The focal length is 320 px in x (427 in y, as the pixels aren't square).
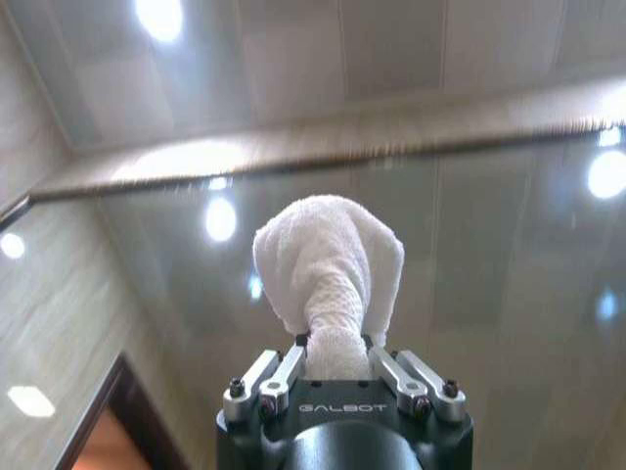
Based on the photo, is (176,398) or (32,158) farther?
(176,398)

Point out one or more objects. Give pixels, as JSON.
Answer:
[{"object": "towel", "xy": [327, 269]}]

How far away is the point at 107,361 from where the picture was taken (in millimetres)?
1338

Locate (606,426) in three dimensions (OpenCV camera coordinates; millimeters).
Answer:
(1399, 673, 1503)

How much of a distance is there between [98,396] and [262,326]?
68.8 centimetres

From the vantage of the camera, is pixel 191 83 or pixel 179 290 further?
pixel 179 290

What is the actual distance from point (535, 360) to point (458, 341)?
1.137ft

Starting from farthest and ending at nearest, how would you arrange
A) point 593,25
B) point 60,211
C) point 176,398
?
point 176,398
point 60,211
point 593,25

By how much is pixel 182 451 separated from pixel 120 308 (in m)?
0.754

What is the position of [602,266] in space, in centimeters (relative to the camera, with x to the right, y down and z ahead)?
(102.9, 7.7, 112.2)

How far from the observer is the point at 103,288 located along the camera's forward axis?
132.7 centimetres

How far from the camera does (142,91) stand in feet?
3.393

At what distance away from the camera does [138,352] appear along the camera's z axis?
149.8 centimetres

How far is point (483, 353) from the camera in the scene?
1.389 metres

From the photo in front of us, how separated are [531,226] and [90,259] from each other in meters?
1.665

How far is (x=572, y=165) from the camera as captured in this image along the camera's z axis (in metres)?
0.974

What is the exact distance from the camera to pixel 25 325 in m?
1.045

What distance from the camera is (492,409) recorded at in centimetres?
155.4
